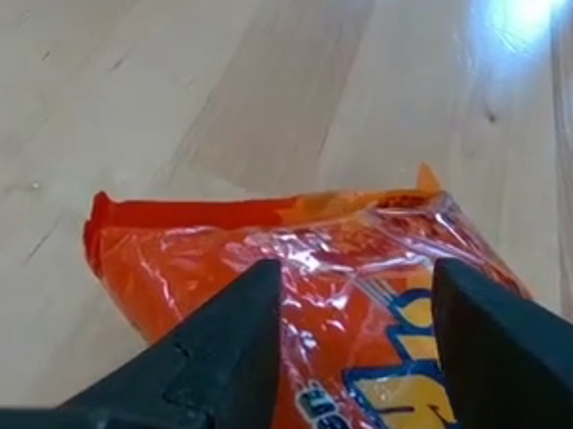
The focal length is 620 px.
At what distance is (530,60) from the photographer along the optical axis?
308mm

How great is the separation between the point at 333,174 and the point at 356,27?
97mm

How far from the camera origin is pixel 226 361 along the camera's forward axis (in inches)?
2.73

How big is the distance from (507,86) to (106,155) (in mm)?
189

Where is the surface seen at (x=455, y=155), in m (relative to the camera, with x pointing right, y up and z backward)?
(0.069, 0.024, -0.251)

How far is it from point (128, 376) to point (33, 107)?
0.560 ft

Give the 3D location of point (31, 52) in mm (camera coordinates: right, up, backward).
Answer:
(-95, 60, -227)

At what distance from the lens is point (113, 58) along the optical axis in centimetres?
23.7

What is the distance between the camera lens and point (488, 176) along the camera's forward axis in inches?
9.72

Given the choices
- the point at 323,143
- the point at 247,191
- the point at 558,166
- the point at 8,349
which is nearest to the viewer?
the point at 8,349

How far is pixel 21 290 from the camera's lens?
0.172 meters

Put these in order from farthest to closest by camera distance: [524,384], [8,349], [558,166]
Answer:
[558,166] > [8,349] > [524,384]

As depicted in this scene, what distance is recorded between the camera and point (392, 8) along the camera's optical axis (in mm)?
306

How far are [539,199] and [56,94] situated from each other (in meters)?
0.189

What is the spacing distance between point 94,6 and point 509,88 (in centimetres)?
19.1

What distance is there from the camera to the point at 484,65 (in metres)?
0.295

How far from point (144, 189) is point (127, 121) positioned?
3.1cm

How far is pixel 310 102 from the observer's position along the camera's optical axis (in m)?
0.249

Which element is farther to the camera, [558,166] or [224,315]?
[558,166]

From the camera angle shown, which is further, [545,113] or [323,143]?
[545,113]

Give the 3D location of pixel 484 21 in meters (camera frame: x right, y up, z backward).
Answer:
(0.105, 0.103, -0.321)

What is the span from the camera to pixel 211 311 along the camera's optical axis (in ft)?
0.271

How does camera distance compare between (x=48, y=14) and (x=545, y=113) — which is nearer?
(x=48, y=14)
